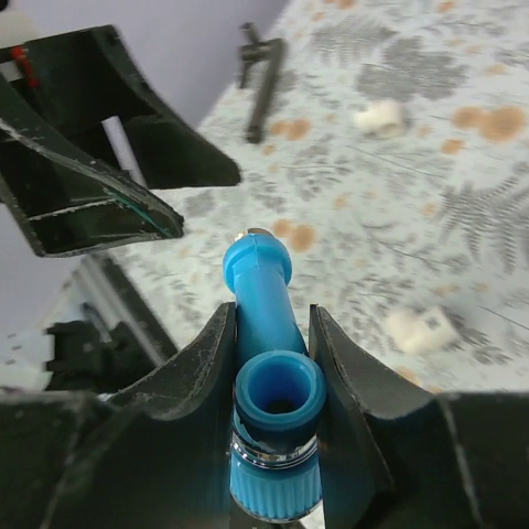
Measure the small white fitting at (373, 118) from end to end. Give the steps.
True size ≈ 5.9 cm
Edges: (354, 120), (402, 117)
Size in the image = √((402 − 354)² + (120 − 117)²) = 48 px
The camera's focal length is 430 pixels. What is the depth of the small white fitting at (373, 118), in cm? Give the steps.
Distance = focal length × true size / size in the image = 430 × 5.9 / 48 = 52.9 cm
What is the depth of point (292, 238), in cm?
57.7
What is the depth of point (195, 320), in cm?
62.2
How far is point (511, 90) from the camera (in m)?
0.48
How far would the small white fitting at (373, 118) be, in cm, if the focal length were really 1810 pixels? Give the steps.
Distance = focal length × true size / size in the image = 1810 × 5.9 / 48 = 222.5 cm
